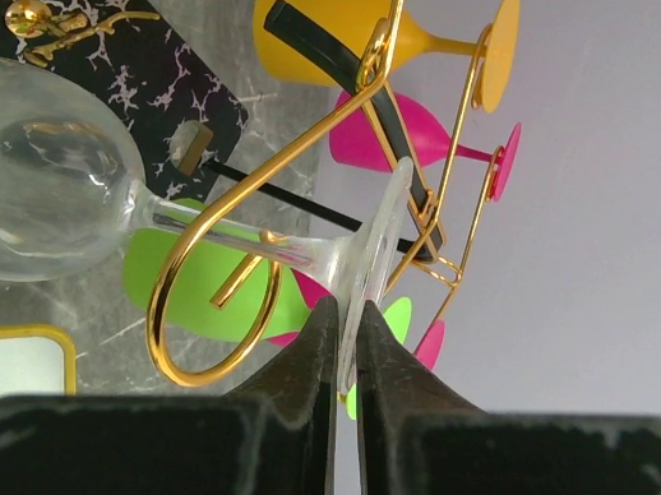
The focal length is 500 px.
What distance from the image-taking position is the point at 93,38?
362 millimetres

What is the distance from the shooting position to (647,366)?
1.898 ft

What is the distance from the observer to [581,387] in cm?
63.3

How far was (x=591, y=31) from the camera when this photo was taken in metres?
0.50

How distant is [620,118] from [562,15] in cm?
12.4

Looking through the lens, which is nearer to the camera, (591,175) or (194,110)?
(194,110)

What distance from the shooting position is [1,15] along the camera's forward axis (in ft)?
1.01

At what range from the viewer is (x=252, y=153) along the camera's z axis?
600 millimetres

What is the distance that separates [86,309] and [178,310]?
215mm

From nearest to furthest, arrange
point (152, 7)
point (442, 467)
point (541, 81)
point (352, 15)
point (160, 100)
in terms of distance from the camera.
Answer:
point (442, 467) < point (352, 15) < point (152, 7) < point (160, 100) < point (541, 81)

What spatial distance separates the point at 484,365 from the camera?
70.6 centimetres

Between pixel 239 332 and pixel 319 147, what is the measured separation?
466mm

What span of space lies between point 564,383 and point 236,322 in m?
0.52

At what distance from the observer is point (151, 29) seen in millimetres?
398

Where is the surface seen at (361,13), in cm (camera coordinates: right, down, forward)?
(2.0, -15.2, 32.3)

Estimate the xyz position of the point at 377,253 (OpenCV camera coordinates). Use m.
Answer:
(0.014, 0.002, 0.147)

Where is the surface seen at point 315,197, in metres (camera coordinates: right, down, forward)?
(-0.022, -0.077, 0.771)

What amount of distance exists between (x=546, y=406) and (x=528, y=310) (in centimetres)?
14.5

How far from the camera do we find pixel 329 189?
75.4 centimetres

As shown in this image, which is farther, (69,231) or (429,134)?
(429,134)

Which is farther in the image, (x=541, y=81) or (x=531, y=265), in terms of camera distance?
(x=531, y=265)

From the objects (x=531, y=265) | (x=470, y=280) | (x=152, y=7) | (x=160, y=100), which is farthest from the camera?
(x=470, y=280)

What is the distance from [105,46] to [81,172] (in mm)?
249
